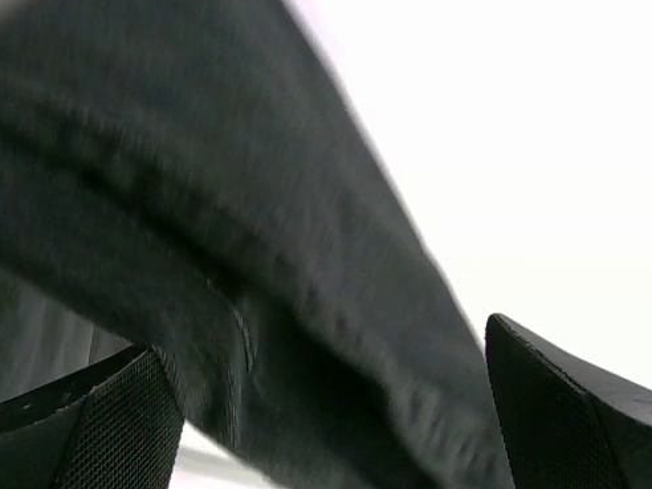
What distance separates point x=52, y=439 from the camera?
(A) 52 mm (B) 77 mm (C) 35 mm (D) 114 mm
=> B
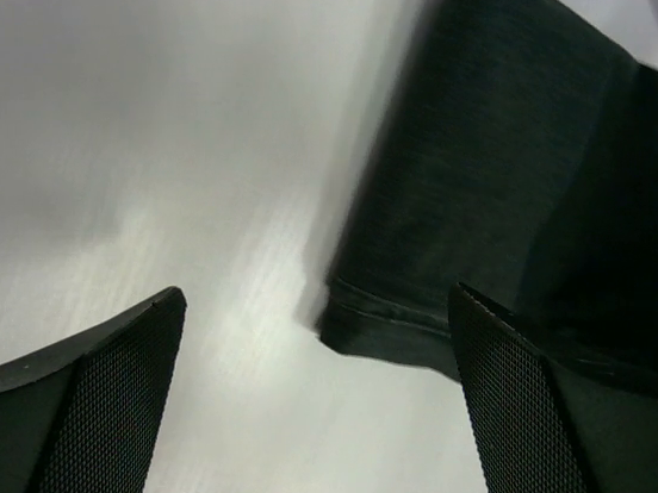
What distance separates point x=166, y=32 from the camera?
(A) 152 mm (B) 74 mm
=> A
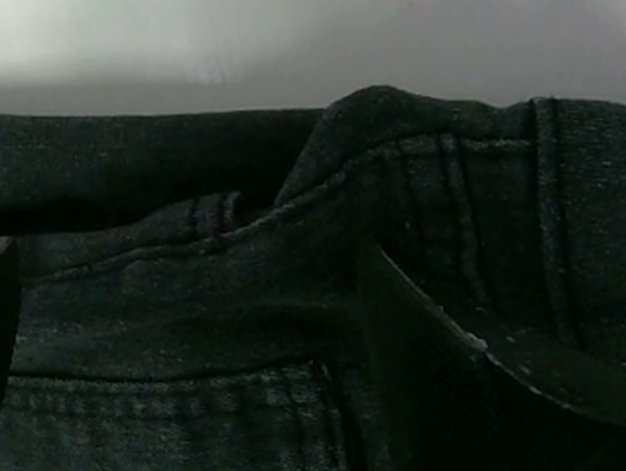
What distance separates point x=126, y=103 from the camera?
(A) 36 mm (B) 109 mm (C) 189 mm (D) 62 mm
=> C
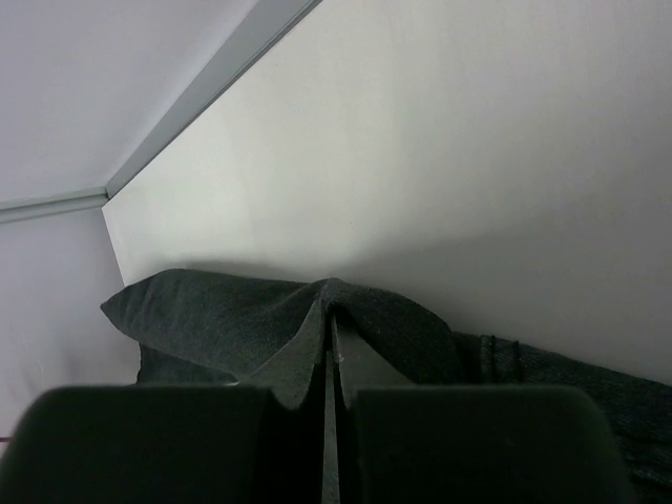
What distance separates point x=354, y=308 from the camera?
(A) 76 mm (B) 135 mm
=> B
